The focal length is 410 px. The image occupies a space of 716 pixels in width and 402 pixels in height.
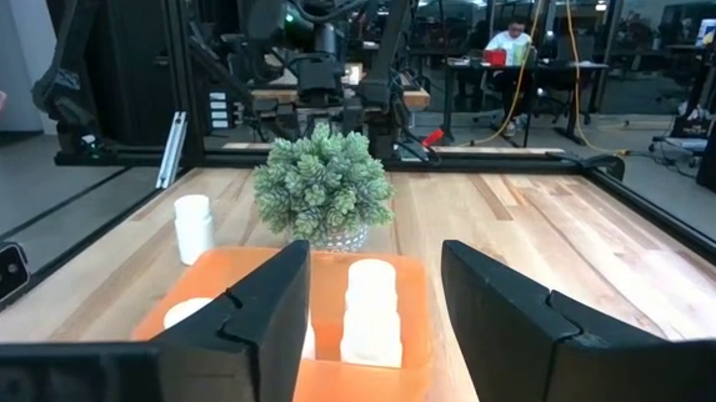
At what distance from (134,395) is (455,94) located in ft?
13.13

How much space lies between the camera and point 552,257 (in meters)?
0.48

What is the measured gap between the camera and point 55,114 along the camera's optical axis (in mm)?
727

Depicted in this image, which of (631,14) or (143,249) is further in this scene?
(631,14)

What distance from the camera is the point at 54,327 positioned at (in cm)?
34.9

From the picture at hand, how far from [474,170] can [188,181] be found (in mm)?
517

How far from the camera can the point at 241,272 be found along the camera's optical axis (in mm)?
347

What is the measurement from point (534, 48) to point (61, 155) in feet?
11.33

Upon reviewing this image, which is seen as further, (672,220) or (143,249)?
(672,220)

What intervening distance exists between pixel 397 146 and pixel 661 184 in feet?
10.88

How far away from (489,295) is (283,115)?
0.50 meters

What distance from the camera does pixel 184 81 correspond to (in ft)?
2.35

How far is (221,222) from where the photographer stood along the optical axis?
550 mm

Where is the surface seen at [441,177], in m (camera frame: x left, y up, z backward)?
(-0.148, 0.042, -0.730)

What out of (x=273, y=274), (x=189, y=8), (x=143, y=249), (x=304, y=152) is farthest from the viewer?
(x=189, y=8)

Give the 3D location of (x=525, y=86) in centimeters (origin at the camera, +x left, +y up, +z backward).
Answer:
(-142.0, 97.3, -347.4)

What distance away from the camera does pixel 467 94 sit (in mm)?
3786

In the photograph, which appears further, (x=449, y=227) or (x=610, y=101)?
(x=610, y=101)

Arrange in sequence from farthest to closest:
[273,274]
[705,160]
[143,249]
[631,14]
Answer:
1. [631,14]
2. [705,160]
3. [143,249]
4. [273,274]

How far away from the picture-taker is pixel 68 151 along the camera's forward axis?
0.79 m

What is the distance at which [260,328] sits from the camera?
0.06 m

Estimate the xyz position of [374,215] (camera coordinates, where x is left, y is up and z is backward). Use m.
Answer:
(-0.016, -0.014, -0.417)

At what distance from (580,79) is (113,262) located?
3939 millimetres
